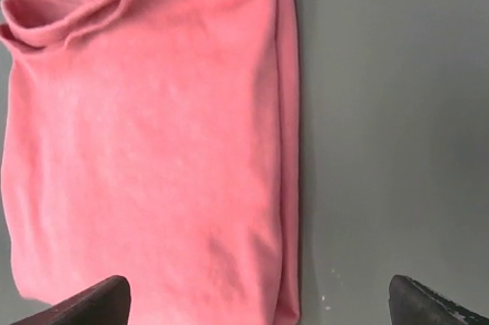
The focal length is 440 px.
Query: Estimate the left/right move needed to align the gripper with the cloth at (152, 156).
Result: Left by 5.9 centimeters
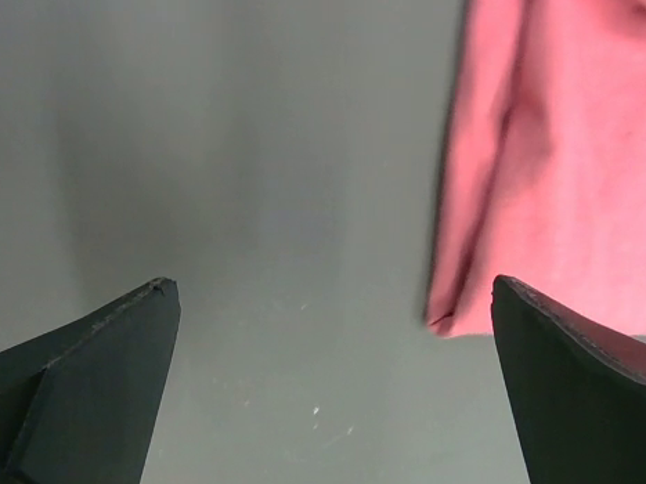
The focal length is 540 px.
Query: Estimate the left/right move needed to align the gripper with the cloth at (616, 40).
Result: Right by 13.4 centimeters
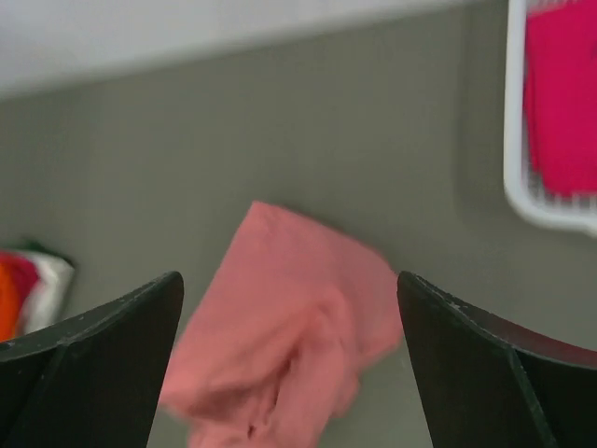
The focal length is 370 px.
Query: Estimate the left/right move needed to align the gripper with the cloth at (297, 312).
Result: Right by 0.3 centimeters
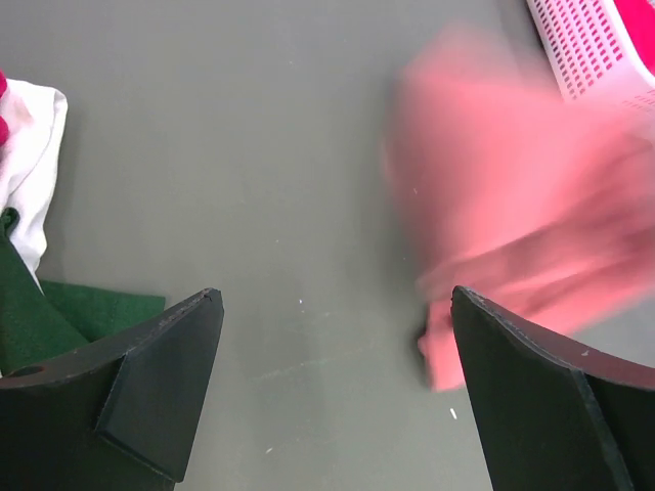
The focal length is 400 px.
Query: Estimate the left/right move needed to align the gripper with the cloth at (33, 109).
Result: Left by 16.3 centimeters
